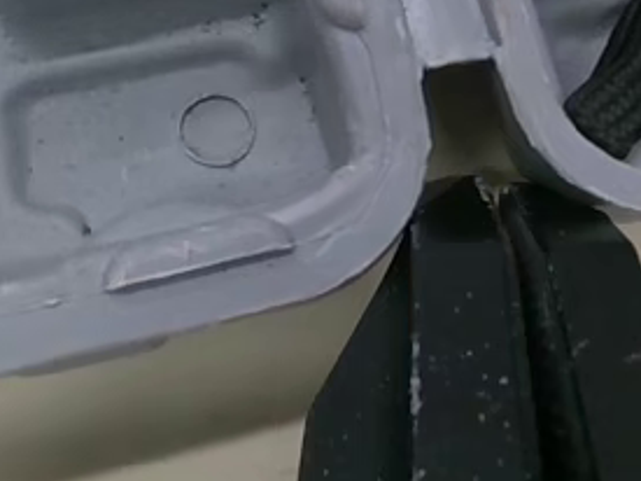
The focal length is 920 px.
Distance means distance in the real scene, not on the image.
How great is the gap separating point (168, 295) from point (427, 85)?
1.39 inches

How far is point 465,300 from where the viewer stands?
0.247 ft

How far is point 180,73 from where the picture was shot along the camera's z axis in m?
0.098

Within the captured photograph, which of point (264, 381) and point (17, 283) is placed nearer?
point (17, 283)

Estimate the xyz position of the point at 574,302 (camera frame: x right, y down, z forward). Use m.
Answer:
(0.021, 0.005, 0.074)

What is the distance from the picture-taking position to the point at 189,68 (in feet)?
0.322

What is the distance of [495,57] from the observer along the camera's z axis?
8.5 cm

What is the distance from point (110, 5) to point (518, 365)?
0.189 ft

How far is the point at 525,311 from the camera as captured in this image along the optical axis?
8.0 centimetres

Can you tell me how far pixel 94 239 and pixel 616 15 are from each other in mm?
62

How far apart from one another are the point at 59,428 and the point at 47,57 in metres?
0.038

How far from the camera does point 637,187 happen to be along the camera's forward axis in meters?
0.081

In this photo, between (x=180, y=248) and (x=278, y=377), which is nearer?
(x=180, y=248)

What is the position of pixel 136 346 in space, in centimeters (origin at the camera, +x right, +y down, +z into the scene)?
(-1.5, 0.9, 8.0)

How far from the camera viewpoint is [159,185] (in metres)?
0.097

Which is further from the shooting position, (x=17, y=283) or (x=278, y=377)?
(x=278, y=377)

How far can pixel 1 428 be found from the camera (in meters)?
0.099

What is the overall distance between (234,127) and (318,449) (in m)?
0.041

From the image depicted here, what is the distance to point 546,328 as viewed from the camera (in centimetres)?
7.4

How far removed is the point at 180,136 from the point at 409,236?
0.028 metres

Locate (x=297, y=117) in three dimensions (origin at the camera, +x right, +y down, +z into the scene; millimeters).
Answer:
(-2, -13, 97)
